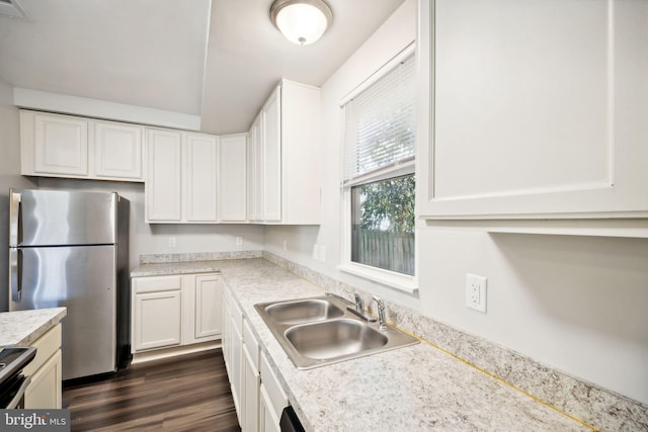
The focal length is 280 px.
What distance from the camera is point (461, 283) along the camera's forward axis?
1.00 metres

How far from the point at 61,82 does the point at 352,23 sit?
2529 millimetres

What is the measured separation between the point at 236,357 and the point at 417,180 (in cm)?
164

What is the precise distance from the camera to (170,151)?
304 centimetres

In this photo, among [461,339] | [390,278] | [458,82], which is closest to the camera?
[458,82]

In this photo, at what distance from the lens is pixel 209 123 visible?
2848 mm

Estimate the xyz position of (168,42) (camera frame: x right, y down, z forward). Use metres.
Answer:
(-1.01, -1.12, 1.83)

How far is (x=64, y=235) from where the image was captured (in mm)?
2271

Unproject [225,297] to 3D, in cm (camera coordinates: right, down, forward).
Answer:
(-86, 71, 244)

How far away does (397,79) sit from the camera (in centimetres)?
133

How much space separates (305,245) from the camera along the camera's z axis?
2316 mm

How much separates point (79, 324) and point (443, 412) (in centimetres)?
283

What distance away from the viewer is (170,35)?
1765 millimetres

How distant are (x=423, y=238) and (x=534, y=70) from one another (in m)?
0.73

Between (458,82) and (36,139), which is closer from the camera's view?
(458,82)

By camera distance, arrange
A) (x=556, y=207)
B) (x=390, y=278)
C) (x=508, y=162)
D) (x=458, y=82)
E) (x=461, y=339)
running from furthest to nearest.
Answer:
1. (x=390, y=278)
2. (x=461, y=339)
3. (x=458, y=82)
4. (x=508, y=162)
5. (x=556, y=207)

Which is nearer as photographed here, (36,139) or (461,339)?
(461,339)

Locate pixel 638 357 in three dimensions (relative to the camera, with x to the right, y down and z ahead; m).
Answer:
(0.67, 0.30, 0.60)

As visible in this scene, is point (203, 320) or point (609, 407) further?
point (203, 320)

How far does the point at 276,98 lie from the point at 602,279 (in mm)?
1915

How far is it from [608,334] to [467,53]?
72 centimetres

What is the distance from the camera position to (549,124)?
20.0 inches

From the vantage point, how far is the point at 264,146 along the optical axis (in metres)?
2.32
